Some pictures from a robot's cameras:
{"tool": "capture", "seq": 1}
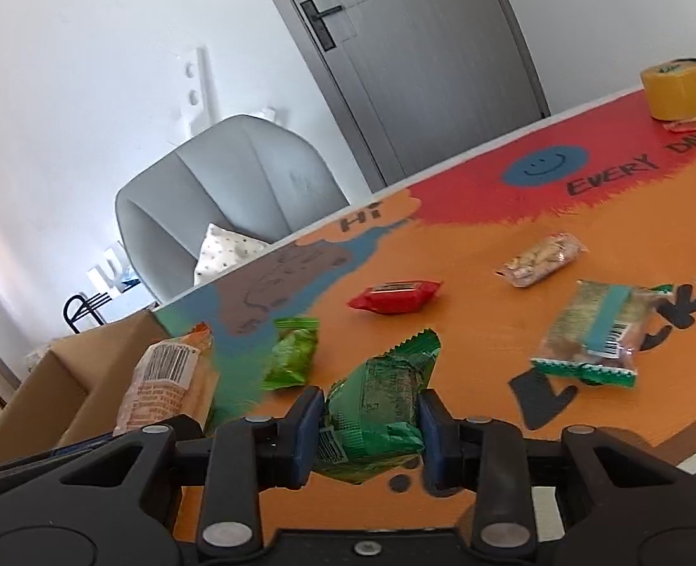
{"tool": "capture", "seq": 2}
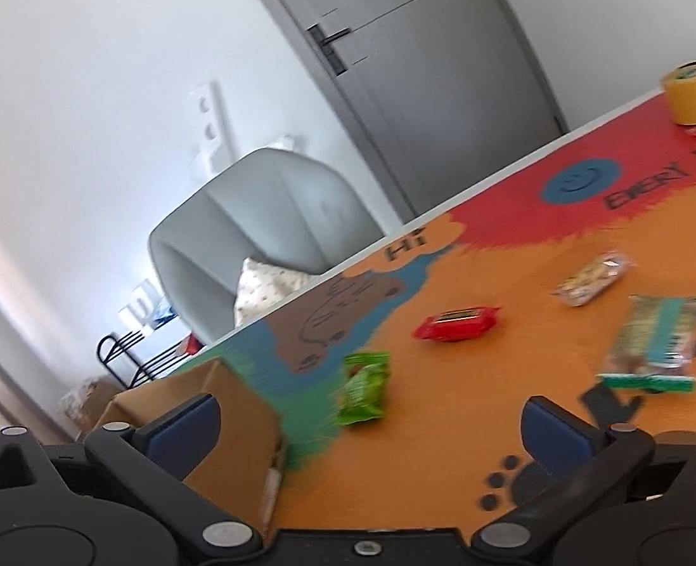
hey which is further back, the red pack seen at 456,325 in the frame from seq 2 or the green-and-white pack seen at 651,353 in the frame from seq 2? the red pack
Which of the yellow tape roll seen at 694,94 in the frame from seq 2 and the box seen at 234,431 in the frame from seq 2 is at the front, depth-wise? the box
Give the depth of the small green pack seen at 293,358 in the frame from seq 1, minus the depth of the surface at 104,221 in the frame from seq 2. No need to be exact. -68 in
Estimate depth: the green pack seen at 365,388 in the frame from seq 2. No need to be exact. 14 in
